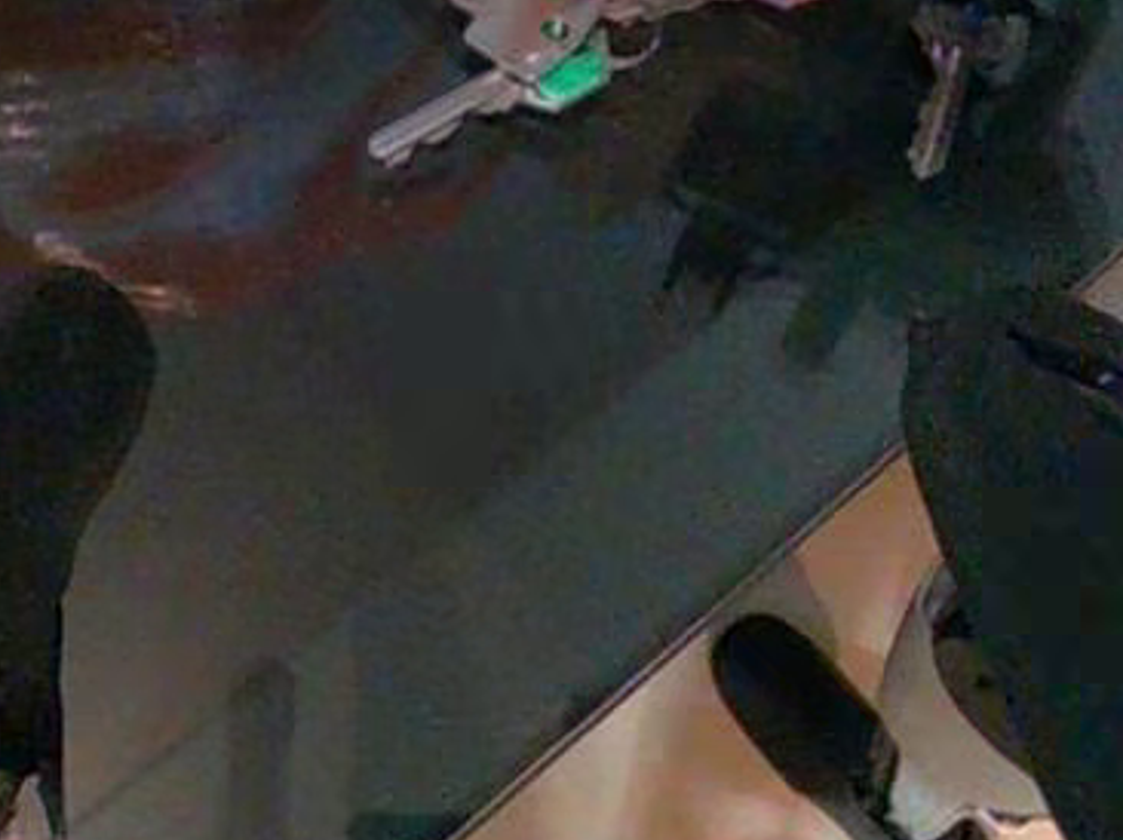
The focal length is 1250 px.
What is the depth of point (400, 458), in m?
0.215
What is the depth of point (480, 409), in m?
0.219
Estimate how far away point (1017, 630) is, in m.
0.084
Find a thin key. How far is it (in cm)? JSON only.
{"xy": [492, 90], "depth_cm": 24.0}
